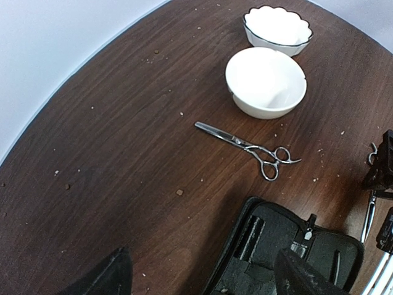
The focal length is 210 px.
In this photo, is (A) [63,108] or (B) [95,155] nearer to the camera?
(B) [95,155]

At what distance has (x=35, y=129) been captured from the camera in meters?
0.367

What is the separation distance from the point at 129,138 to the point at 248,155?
0.190m

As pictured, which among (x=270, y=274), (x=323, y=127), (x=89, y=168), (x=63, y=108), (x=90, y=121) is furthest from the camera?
(x=63, y=108)

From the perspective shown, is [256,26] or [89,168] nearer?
[89,168]

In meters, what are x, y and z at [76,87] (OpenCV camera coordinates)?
(-0.262, -0.131, 0.390)

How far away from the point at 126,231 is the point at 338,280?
31.4cm

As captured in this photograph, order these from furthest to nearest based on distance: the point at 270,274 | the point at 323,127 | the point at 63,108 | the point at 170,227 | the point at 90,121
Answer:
the point at 63,108, the point at 90,121, the point at 323,127, the point at 170,227, the point at 270,274

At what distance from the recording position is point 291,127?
303 millimetres

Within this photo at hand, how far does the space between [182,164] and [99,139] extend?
0.157m

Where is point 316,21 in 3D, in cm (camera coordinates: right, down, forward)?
(29.9, -32.1, 39.7)

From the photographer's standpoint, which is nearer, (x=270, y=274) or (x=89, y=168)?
(x=270, y=274)

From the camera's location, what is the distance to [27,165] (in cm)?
33.7

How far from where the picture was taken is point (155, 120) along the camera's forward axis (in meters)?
0.333

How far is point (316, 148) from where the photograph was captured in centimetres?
28.5

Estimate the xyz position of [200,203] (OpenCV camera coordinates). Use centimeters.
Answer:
(0.5, 7.6, 27.7)

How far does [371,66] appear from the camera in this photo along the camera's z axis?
0.334 m

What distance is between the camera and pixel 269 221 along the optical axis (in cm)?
23.3

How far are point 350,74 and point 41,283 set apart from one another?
72.4 centimetres

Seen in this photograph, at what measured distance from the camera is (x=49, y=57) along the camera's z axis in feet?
1.157

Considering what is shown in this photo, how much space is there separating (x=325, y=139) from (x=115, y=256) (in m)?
0.326

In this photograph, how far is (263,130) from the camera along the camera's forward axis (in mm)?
306

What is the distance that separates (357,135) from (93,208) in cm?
45.7
